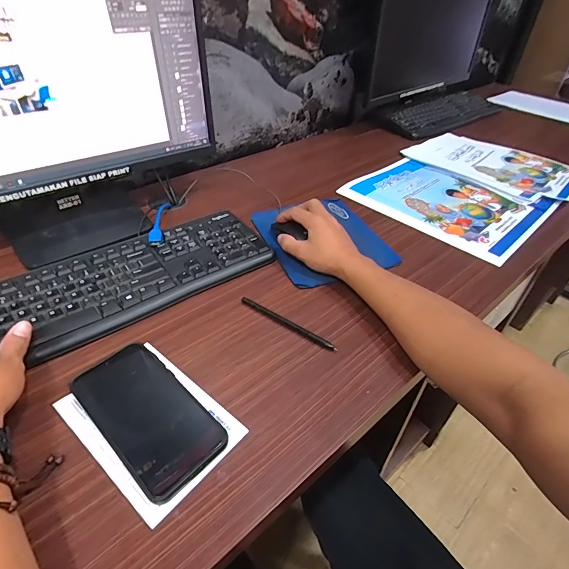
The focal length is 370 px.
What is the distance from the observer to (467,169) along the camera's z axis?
2.749 feet

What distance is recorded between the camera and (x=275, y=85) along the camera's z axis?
843mm

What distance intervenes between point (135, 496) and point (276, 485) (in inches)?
4.58

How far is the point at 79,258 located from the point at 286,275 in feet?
0.94

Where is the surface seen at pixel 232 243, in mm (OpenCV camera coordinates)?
(-76, -60, 547)

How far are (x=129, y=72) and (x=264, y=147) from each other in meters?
0.43

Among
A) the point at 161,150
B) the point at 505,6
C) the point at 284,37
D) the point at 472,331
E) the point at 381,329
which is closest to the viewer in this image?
the point at 472,331

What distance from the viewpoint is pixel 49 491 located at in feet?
1.00

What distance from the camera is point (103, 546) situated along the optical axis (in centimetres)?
27.6

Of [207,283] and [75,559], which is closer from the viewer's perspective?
[75,559]

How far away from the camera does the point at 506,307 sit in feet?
2.31

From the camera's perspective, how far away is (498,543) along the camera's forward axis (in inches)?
37.76

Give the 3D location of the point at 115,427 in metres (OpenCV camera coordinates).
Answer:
(-0.154, 0.130, 0.334)

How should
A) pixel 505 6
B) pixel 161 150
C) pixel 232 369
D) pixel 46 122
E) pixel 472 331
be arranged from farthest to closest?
pixel 505 6
pixel 161 150
pixel 46 122
pixel 232 369
pixel 472 331

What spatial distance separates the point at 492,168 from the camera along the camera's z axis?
834mm

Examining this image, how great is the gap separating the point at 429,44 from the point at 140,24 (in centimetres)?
93.3

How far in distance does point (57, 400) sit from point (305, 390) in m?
0.25

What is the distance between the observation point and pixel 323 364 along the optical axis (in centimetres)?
41.0

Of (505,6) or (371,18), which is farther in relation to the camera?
(505,6)

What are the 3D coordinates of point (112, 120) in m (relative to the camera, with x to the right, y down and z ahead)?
(-0.251, -0.240, 0.547)

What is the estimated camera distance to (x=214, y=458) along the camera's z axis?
0.32 metres

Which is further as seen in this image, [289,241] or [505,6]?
[505,6]

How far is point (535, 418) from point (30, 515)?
416mm
